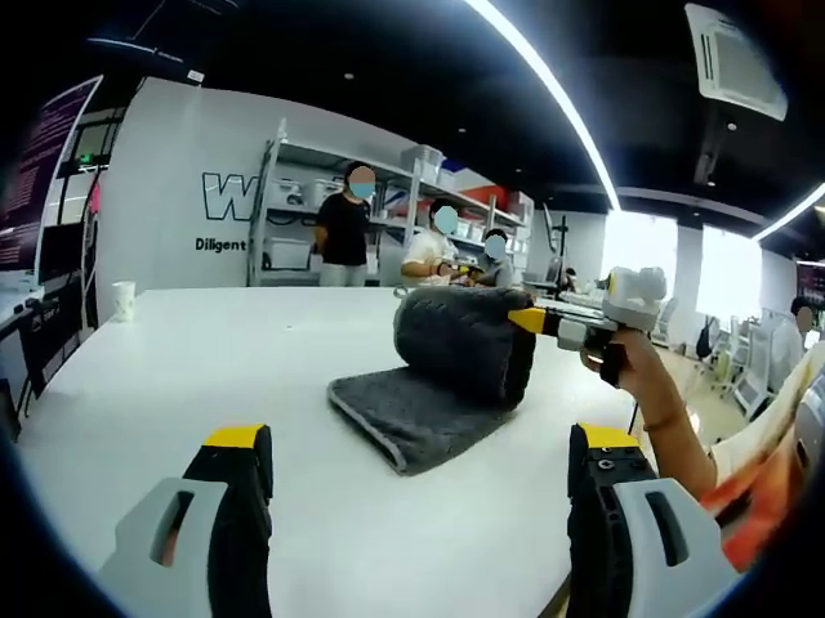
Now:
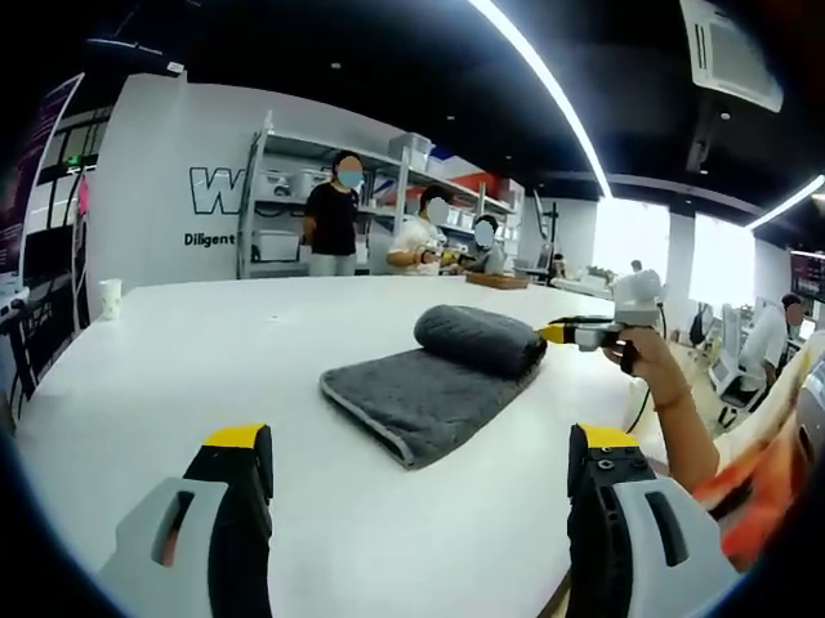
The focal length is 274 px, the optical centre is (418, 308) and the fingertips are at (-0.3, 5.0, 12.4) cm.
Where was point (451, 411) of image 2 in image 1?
[448, 423]
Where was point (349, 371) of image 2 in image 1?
[357, 381]
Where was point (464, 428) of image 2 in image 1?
[459, 440]
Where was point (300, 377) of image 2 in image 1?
[310, 386]
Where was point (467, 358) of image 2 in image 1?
[464, 369]
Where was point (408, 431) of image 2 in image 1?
[405, 440]
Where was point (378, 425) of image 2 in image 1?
[377, 432]
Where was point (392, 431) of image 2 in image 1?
[389, 439]
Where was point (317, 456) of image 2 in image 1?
[322, 462]
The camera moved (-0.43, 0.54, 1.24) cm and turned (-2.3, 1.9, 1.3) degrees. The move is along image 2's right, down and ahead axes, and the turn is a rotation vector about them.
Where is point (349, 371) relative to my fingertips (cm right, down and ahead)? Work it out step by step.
In image 1: (357, 381)
Lens distortion: small
Corrected for the turn = (357, 381) rotated by (2.3, -1.9, -1.3) degrees = (350, 371)
Parallax in x = 350 - 349 = 1 px, too small to triangulate
Depth ≈ 30.4 cm
Right of the camera ≈ -7.9 cm
Down from the camera ≈ 7.3 cm
From the fingertips = (right, down, depth) - fingertips = (-7.9, 7.3, 30.4) - (-0.3, 5.0, 12.4) = (-7.6, 2.3, 18.0) cm
Between the fingers? no
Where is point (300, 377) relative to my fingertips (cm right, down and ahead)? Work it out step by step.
In image 1: (310, 386)
Lens distortion: small
Corrected for the turn = (310, 386) rotated by (2.3, -1.9, -1.3) degrees = (302, 378)
Parallax in x = 302 - 300 = 2 px, too small to triangulate
Depth ≈ 29.9 cm
Right of the camera ≈ -14.0 cm
Down from the camera ≈ 8.3 cm
From the fingertips = (right, down, depth) - fingertips = (-14.0, 8.3, 29.9) - (-0.3, 5.0, 12.4) = (-13.7, 3.3, 17.5) cm
Between the fingers? no
